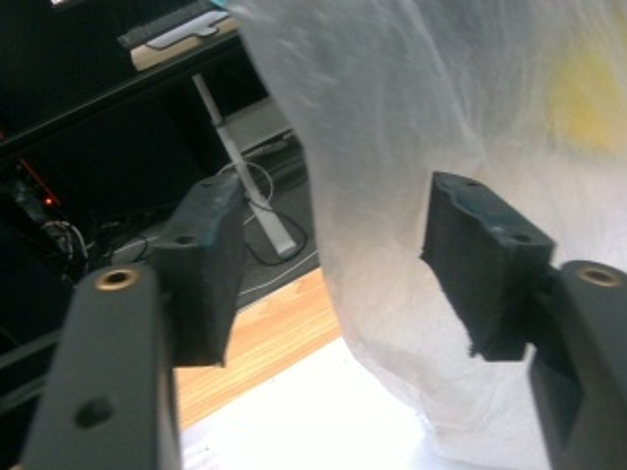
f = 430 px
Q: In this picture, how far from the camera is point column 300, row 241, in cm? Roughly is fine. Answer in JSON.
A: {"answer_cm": 151}
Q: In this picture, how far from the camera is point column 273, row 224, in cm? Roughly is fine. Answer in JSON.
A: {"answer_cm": 158}
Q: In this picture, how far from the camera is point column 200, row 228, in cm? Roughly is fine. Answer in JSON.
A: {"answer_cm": 9}
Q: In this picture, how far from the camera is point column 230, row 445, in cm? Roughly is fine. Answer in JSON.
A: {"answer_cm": 29}
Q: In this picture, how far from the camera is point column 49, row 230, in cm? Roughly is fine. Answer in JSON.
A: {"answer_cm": 152}
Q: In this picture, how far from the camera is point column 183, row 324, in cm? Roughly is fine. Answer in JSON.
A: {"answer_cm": 9}
